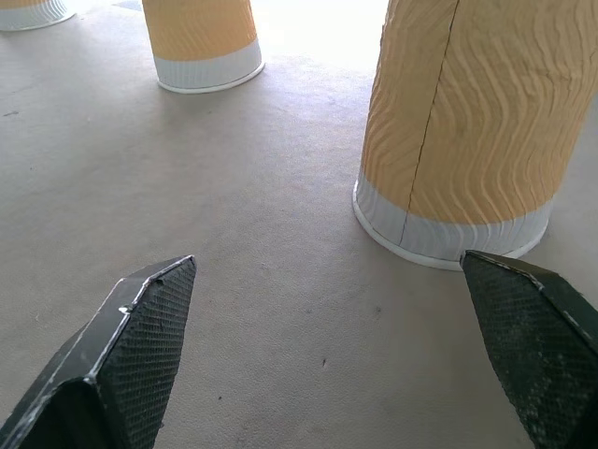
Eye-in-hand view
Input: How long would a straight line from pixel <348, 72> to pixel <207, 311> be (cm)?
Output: Approximately 18.0 cm.
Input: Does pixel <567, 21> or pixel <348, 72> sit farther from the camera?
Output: Pixel <348, 72>.
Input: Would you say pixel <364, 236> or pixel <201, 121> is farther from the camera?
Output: Pixel <201, 121>.
